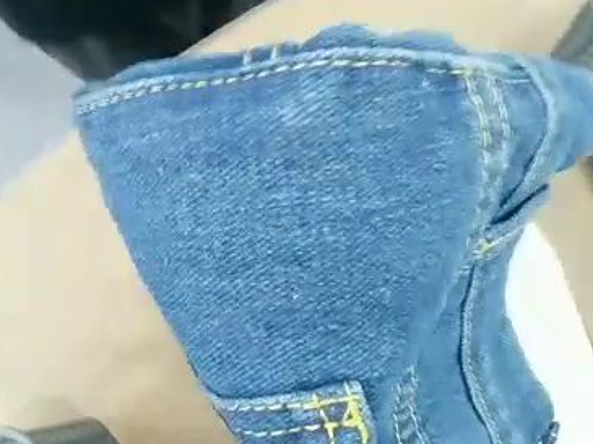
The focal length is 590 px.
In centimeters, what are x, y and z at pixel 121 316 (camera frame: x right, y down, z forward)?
(-12.5, 6.5, 40.0)

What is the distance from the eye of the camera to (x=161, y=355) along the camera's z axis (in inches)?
15.60

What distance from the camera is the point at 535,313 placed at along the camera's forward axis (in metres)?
0.291

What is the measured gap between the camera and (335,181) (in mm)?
96

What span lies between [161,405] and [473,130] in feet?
1.147

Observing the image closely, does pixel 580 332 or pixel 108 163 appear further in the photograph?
pixel 580 332

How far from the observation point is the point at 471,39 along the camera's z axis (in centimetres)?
43.1

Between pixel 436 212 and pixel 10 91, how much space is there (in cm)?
151.4

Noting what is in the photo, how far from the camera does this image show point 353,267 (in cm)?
9.9

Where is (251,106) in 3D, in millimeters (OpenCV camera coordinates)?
(-7, -19, 94)

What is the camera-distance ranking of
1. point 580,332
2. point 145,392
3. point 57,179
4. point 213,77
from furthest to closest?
point 57,179
point 145,392
point 580,332
point 213,77

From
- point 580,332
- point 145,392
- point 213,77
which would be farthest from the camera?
point 145,392

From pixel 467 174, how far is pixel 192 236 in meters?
0.048

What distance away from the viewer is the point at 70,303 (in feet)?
1.319

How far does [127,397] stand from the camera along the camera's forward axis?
39.1 cm

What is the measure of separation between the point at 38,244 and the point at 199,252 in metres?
0.356

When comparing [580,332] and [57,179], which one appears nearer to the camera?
[580,332]

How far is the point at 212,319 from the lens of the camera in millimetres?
101

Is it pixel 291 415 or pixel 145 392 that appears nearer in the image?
pixel 291 415

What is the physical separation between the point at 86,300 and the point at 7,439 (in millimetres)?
143

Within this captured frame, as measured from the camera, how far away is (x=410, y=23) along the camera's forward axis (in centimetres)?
43.3

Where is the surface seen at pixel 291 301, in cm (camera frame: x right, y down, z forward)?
(-0.1, 1.4, 10.0)

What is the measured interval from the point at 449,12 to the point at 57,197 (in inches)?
13.03
